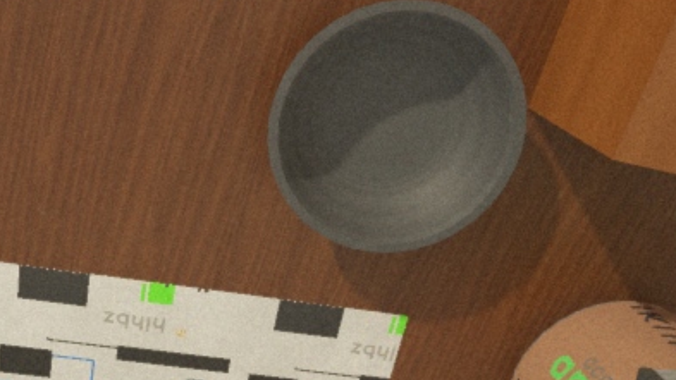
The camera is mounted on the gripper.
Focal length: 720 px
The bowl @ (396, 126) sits 24 cm from the camera.
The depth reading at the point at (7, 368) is 25 cm.
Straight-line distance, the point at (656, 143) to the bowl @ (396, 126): 8 cm.
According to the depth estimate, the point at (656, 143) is 20 cm from the camera.
